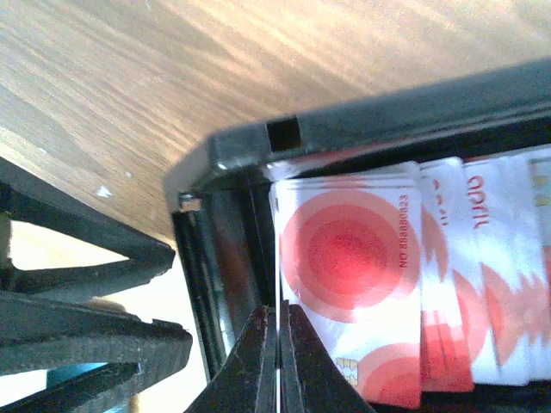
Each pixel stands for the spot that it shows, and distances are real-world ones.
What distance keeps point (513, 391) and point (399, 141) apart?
0.384 feet

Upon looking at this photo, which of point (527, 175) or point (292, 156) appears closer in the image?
point (292, 156)

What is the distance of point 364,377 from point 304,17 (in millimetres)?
152

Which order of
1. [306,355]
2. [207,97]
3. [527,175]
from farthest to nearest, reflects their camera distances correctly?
1. [207,97]
2. [527,175]
3. [306,355]

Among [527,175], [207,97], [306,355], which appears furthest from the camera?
[207,97]

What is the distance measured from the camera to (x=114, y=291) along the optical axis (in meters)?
0.140

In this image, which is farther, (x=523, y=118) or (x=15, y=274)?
(x=15, y=274)

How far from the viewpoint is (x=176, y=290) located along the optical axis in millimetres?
165

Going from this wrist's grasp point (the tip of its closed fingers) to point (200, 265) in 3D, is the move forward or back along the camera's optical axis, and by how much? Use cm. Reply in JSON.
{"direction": "forward", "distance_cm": 3.4}

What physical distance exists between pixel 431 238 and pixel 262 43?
109mm

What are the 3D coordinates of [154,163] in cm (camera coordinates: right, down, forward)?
(-5.9, -2.2, 16.2)

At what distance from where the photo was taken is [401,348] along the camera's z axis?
12.9cm

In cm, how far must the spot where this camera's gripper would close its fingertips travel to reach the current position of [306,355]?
3.2

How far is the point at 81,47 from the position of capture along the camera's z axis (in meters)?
0.165

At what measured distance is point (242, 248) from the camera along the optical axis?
0.140 meters

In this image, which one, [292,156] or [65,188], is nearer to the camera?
[292,156]

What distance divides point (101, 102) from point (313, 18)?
0.109 m

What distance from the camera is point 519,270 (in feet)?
0.411

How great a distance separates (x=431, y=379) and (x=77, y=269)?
0.147 metres

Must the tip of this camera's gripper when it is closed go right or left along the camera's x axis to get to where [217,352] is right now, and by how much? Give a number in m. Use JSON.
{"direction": "left", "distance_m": 0.024}

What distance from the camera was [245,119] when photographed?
15.3 cm

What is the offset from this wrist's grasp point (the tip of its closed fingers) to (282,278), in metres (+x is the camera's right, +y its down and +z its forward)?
(0.002, -0.004, 0.042)

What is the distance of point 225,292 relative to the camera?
0.130m

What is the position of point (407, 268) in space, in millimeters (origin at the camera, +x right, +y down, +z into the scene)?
(49, 23, 127)

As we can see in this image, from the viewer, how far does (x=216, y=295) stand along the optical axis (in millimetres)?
130

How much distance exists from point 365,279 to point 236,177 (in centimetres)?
7.0

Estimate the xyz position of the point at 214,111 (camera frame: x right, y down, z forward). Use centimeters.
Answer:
(-2.9, -4.4, 15.5)
